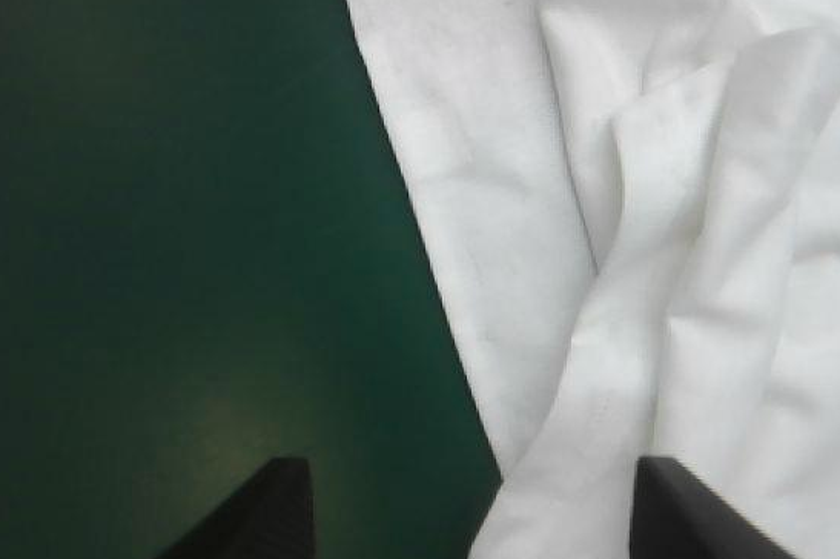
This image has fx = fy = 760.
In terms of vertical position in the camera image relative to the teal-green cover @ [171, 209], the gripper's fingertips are further down.
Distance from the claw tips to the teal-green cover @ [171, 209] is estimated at 17.6 centimetres.
